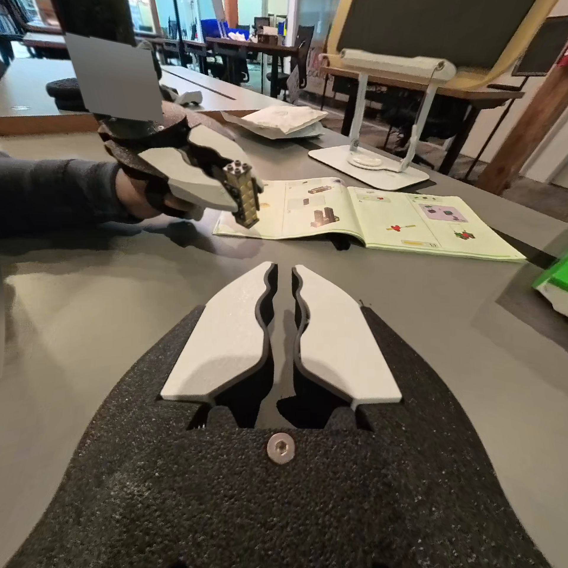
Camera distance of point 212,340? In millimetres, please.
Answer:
It's roughly 79 millimetres from the lens.
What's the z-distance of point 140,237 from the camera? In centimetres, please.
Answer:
It's 27.5 centimetres away.
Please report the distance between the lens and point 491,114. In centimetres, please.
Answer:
Roughly 284.8 centimetres from the viewpoint.
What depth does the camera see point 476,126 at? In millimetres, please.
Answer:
Point 476,126 sits about 2985 millimetres away.
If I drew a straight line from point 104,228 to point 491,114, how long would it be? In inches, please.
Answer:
Roughly 165.6 inches.
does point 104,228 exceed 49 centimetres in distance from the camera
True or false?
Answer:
False
